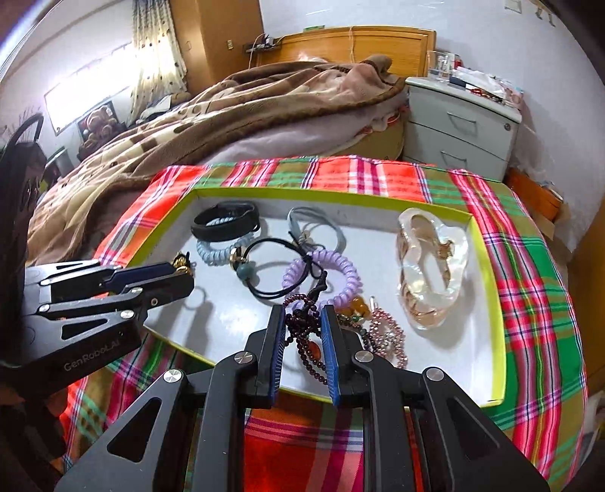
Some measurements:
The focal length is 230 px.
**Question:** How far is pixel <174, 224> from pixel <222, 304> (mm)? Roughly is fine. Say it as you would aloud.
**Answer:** One hundred seven millimetres.

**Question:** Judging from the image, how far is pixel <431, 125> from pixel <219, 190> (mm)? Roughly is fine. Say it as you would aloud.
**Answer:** Seven hundred thirty-four millimetres.

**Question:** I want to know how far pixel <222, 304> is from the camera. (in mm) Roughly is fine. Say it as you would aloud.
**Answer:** One hundred sixty-three millimetres.

